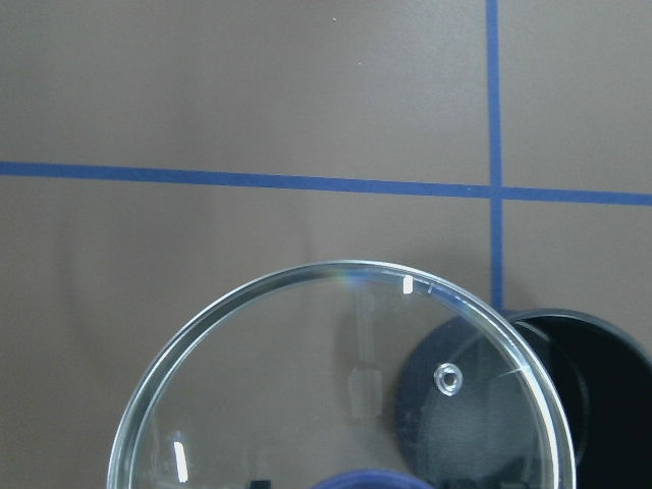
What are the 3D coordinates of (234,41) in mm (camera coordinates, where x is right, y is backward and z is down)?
(-71, -370, -161)

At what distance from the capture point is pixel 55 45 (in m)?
0.359

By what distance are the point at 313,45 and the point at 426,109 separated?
0.339 ft

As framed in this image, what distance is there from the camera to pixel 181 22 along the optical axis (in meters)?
0.367

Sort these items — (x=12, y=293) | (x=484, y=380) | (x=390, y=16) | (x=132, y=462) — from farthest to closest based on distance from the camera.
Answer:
(x=390, y=16) → (x=12, y=293) → (x=484, y=380) → (x=132, y=462)

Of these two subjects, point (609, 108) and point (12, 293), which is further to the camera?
point (609, 108)

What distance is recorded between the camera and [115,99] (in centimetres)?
36.0

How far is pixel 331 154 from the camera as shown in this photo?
0.371 meters

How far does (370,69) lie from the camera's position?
1.236 feet

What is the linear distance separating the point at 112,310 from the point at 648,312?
1.387 ft

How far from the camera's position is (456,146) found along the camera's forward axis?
37.9cm

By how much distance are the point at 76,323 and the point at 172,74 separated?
0.201m

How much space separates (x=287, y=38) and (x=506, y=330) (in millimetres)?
282

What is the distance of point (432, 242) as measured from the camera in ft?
1.223

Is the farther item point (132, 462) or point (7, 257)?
point (7, 257)

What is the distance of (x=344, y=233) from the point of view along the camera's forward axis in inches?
14.48

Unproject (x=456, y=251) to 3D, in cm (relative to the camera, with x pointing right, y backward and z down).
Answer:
(10.3, -37.4, 0.4)

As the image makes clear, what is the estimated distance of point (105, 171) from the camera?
14.02 inches

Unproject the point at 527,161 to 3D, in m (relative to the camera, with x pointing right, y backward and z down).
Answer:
(0.163, -0.383, -0.069)

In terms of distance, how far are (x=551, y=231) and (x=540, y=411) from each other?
212mm

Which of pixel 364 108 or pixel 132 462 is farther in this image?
pixel 364 108

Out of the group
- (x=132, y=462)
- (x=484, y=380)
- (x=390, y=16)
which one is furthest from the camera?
(x=390, y=16)

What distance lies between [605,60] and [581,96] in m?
0.039
